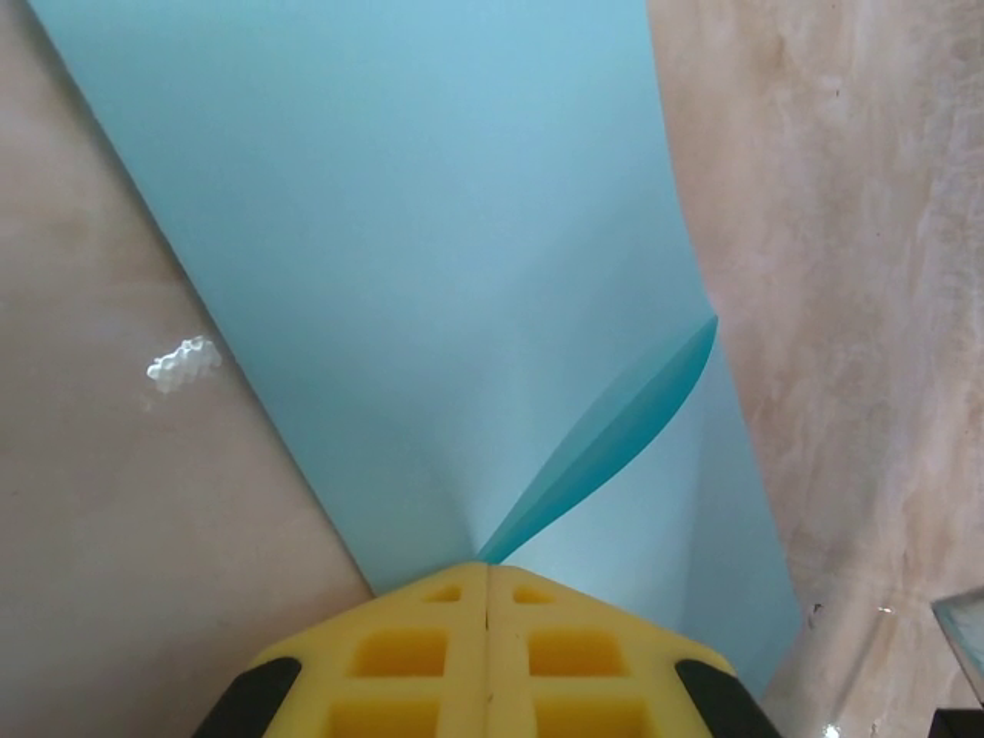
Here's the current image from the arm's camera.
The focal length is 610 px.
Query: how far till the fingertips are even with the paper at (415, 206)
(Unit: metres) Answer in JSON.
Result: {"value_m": 0.019}
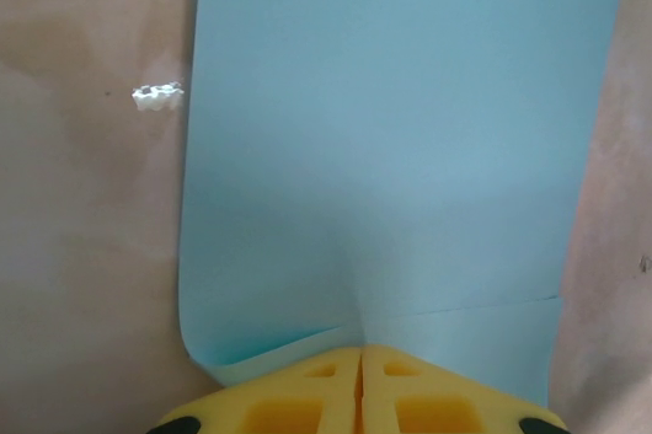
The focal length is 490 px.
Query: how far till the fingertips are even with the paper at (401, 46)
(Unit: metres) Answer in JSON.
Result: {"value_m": 0.018}
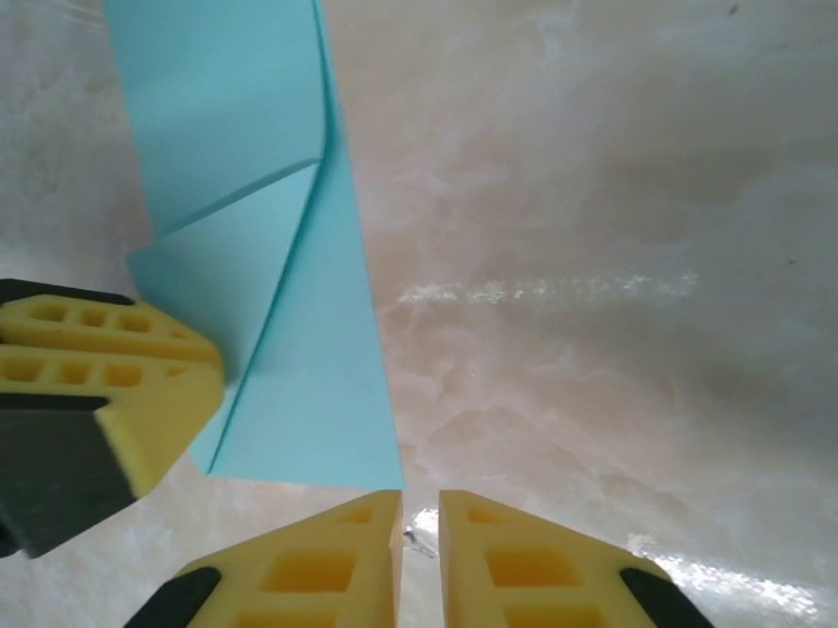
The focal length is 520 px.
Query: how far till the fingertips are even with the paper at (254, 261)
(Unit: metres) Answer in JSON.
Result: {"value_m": 0.095}
